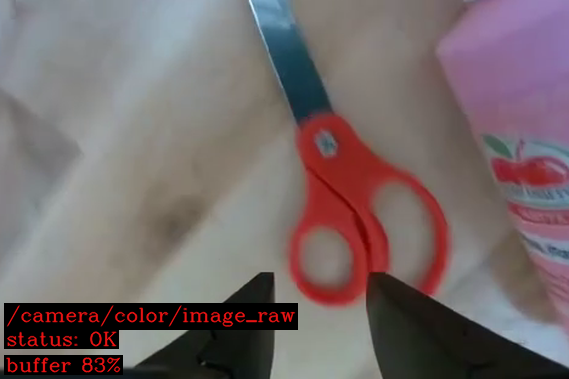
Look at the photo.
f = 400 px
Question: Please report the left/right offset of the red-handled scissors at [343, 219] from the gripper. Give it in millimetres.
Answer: 8 millimeters right

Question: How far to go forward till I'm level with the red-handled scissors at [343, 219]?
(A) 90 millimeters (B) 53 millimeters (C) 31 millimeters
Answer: C

